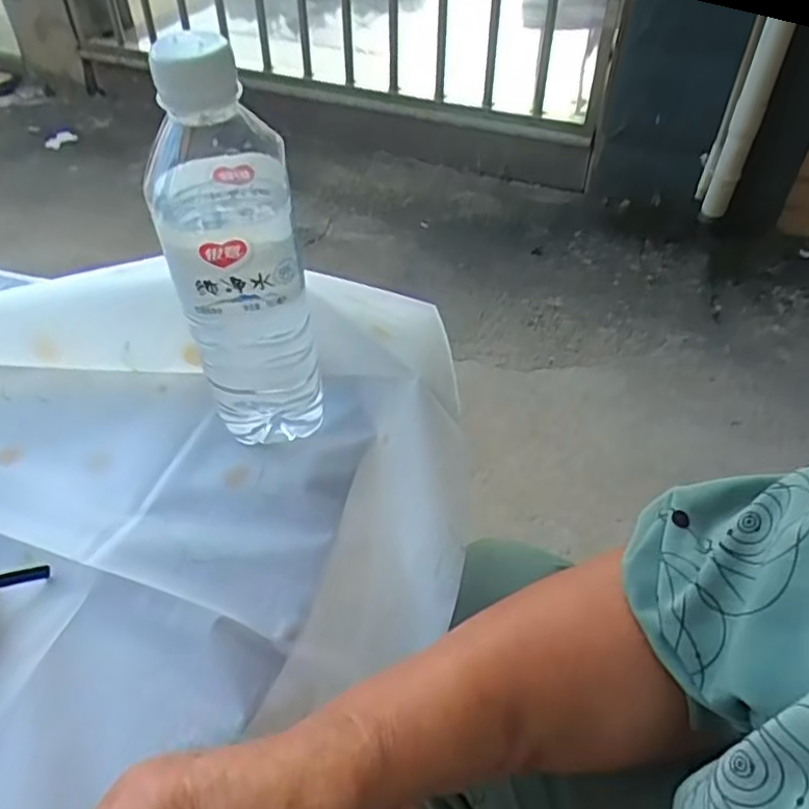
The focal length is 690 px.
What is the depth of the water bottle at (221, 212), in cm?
34.1
